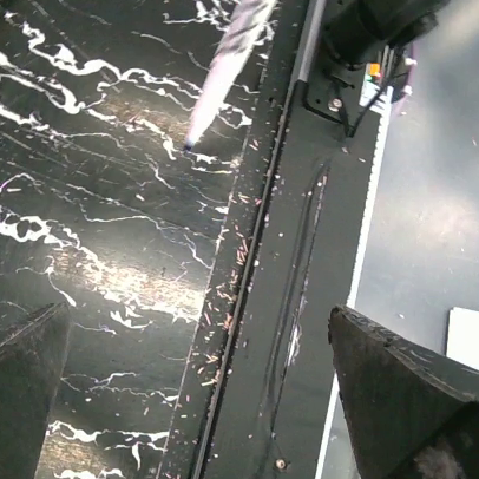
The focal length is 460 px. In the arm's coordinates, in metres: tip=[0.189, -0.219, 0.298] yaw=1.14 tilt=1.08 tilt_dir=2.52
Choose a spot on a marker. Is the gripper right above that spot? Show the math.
Marker: at (241, 39)
Going straight down, the gripper lands at: (91, 330)
Gap right in the picture ≈ 0.009 m
Gap up in the picture ≈ 0.091 m
Picture right, in the arm's axes = (cos(yaw), sin(yaw)) = (cos(1.14), sin(1.14)) = (0.418, 0.909)
Picture up, in the arm's axes = (-sin(yaw), cos(yaw)) = (-0.909, 0.418)
Move = gap right × picture right + gap up × picture up = 0.009 × (0.418, 0.909) + 0.091 × (-0.909, 0.418) = (-0.079, 0.046) m
Target = tip + move = (0.189, -0.219) + (-0.079, 0.046) = (0.110, -0.173) m
Distance to move = √((-0.079)² + 0.046²) = 0.091 m
Lined up (within 0.02 m)? 0.091 ≥ 0.02, so no
